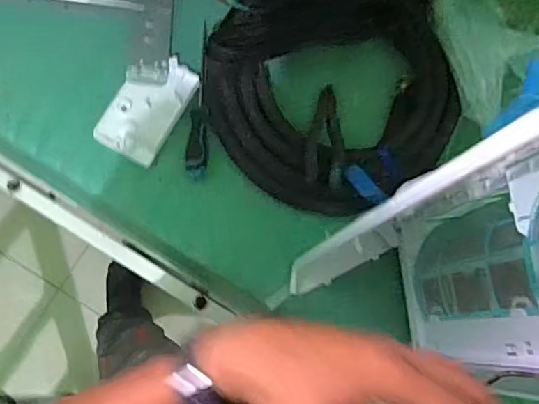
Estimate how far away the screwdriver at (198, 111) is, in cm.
79.0
